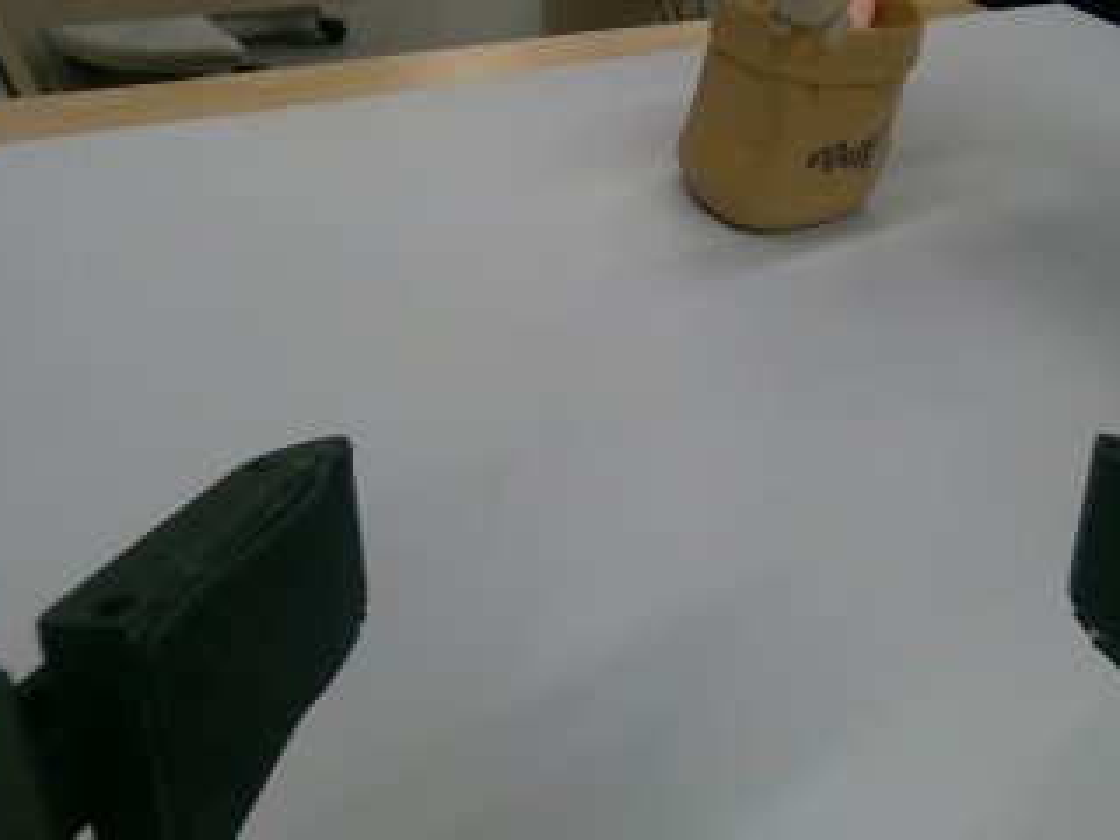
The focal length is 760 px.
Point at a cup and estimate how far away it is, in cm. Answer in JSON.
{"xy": [789, 148], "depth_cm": 27.7}
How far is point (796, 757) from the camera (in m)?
0.157
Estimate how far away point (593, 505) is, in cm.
19.9
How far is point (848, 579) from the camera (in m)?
0.191
